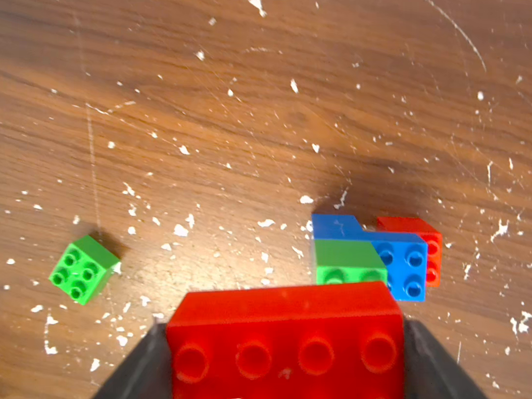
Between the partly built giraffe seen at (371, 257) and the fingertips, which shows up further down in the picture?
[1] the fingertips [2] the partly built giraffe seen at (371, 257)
1
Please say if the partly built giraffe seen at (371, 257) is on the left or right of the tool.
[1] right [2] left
1
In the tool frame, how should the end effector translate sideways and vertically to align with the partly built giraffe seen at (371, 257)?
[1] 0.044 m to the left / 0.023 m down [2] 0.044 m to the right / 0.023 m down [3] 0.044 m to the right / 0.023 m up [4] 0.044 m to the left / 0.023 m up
2
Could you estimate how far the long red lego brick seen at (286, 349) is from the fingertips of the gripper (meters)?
0.015 m
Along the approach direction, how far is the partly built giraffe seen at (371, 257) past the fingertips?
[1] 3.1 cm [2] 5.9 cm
2
